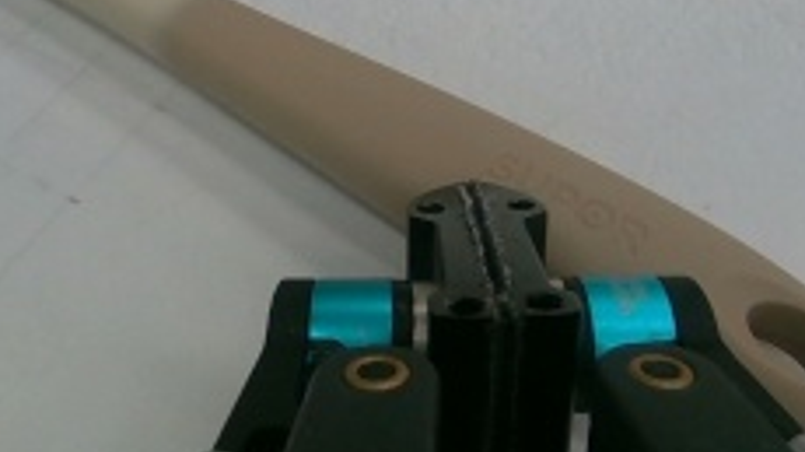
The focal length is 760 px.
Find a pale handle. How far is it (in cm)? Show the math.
Position in the image: (400, 141)
Opposite edges: (361, 202), (419, 86)
Size in the image = √((419 − 361)² + (202 − 86)²) = 130 px
Actual size ≈ 1.9 cm
Distance from the camera = focal length × actual size ÷ size in the image = 760 × 1.9 ÷ 130 = 11.1 cm
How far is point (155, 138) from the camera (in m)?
0.137
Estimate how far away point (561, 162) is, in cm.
10.2
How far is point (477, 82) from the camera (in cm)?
13.8
